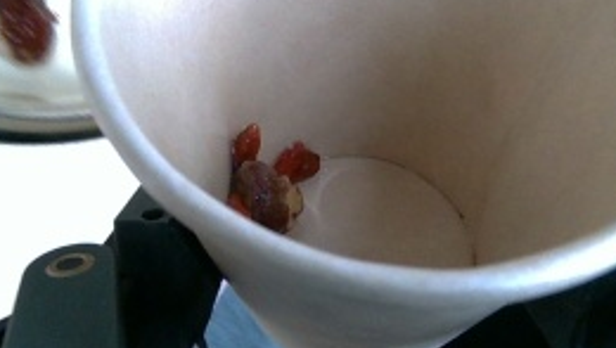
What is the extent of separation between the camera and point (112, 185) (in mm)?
236

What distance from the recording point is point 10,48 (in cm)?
10.0

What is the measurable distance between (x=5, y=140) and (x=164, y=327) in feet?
0.120

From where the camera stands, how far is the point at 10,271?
0.199 meters

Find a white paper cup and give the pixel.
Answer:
[411, 84]

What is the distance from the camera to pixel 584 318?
2.95 inches

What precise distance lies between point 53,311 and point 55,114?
3.5 cm

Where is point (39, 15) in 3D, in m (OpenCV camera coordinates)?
(-0.055, -0.032, 0.105)

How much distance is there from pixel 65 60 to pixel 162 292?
0.059m

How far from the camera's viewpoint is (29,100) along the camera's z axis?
8.9 cm

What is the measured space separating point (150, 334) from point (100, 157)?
17.0 centimetres

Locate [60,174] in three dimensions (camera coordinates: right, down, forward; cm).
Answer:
(-10.3, 0.0, 21.6)

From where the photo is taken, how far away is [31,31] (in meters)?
0.103

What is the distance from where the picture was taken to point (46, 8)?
106 millimetres

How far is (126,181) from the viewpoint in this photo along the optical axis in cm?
24.2
